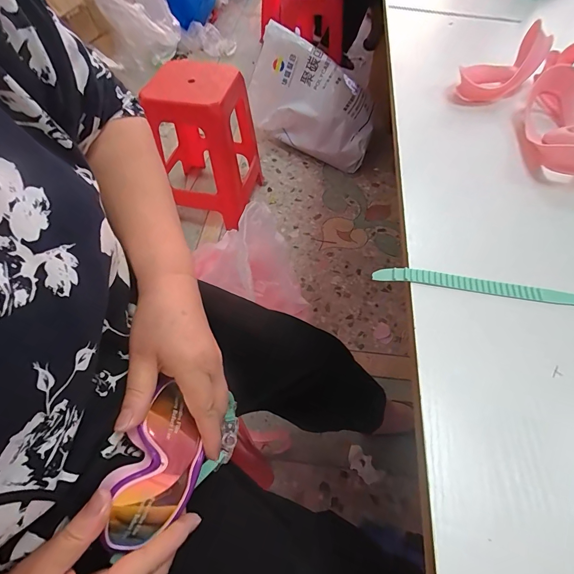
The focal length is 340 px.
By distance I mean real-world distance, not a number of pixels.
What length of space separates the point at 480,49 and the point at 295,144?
3.405 ft

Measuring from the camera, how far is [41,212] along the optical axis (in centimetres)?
19.3

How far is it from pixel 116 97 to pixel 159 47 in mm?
1996

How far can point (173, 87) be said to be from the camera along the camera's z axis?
1.089 metres

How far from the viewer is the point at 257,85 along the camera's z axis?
150.0 cm

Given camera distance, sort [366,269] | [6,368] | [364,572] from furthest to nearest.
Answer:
1. [366,269]
2. [364,572]
3. [6,368]

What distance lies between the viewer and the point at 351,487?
850mm

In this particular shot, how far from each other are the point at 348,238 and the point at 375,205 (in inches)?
8.91

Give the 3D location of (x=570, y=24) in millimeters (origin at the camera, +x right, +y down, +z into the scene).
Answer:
(635, -589, 764)

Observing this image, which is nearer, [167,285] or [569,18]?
[167,285]

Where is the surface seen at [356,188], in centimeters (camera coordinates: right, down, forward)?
(31.1, -44.0, 150.5)

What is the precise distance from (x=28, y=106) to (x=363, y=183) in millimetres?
1458

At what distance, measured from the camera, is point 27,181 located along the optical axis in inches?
7.43

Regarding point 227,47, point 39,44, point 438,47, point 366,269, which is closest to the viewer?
point 39,44

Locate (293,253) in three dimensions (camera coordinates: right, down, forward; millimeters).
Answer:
(25, -128, 1287)

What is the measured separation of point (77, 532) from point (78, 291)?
160mm

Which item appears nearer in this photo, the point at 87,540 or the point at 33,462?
the point at 33,462

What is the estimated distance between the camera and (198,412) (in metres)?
0.268

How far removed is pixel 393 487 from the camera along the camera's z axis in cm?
84.3

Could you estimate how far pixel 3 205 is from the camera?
172mm

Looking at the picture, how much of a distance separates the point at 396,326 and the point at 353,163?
809 millimetres

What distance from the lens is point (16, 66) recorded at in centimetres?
18.8

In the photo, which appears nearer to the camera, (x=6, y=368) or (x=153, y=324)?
(x=6, y=368)
